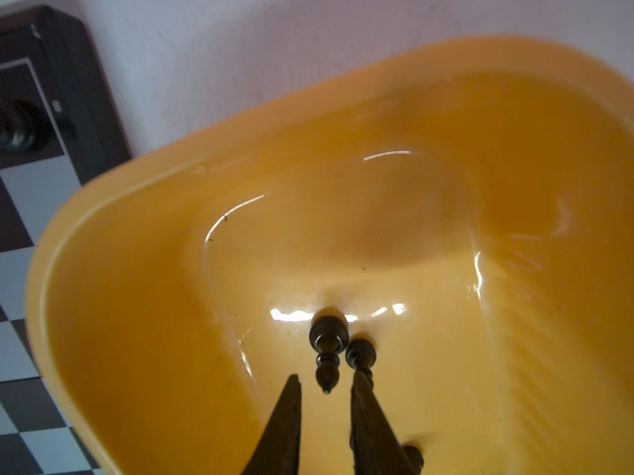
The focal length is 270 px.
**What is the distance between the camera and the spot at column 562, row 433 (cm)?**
Approximately 11.1 centimetres.

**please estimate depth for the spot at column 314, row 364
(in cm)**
Approximately 14.4 centimetres.

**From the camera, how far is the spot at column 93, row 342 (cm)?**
Approximately 8.5 centimetres.

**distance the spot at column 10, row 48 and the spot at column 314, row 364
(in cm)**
Approximately 17.6 centimetres.

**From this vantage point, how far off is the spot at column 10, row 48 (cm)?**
Approximately 10.1 centimetres.

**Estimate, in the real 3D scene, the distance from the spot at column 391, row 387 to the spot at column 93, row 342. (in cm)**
Approximately 13.4 centimetres.

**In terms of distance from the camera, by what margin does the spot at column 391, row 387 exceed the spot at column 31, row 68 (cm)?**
Approximately 4.4 centimetres.

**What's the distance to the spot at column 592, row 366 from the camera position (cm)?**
Approximately 8.4 centimetres.

